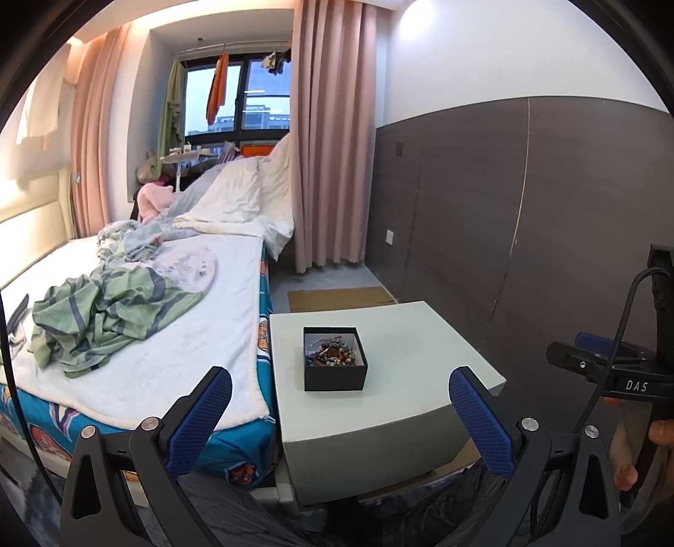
(1) Where in the image can you see the bed?
Solution: (168, 336)
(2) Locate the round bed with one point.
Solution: no round bed in view
